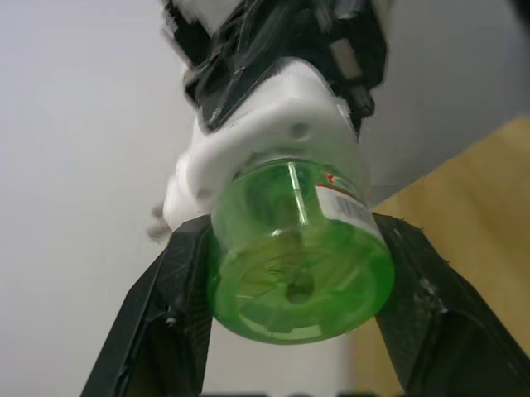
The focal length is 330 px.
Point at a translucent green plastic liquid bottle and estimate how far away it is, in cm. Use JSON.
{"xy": [301, 269], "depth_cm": 7.1}
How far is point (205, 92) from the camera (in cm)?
10.8
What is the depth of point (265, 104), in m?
0.083
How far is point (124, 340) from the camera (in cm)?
5.9
